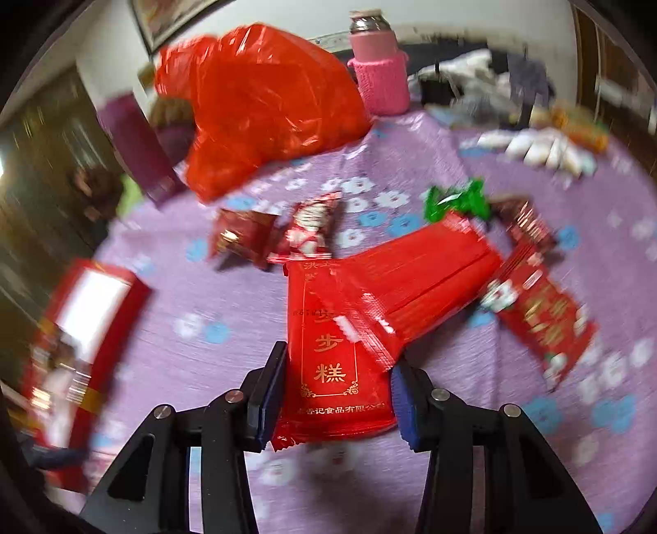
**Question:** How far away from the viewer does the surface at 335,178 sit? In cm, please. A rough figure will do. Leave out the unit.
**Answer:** 23

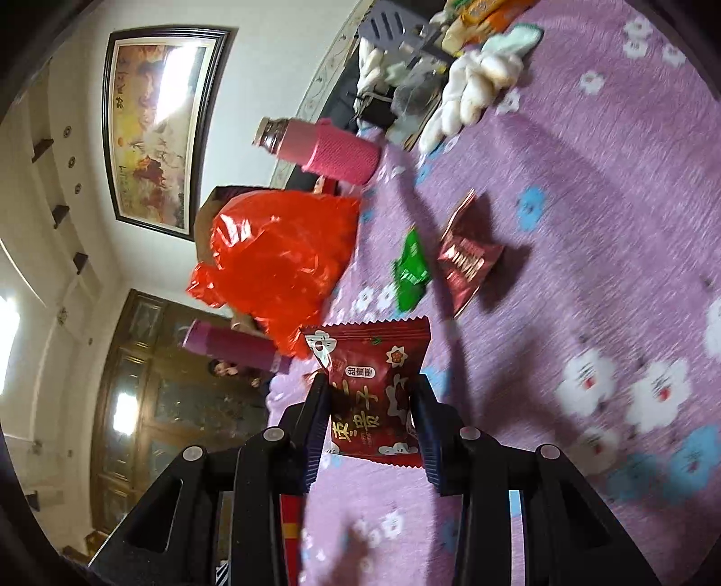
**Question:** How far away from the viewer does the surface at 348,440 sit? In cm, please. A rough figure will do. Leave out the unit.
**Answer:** 11

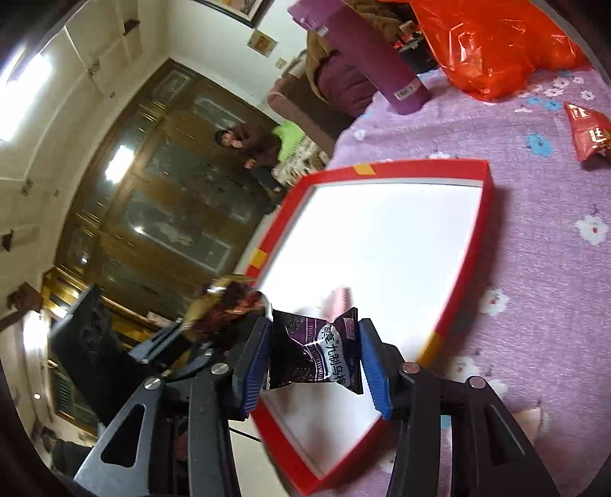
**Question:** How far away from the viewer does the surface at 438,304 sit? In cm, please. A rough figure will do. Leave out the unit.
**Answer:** 14

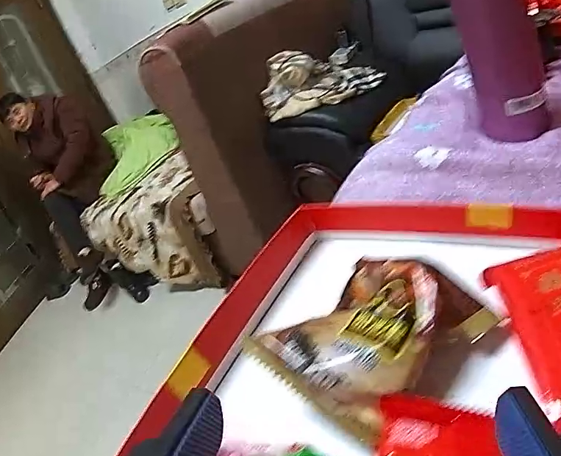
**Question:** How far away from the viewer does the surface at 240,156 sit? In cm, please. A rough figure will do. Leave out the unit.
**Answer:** 133

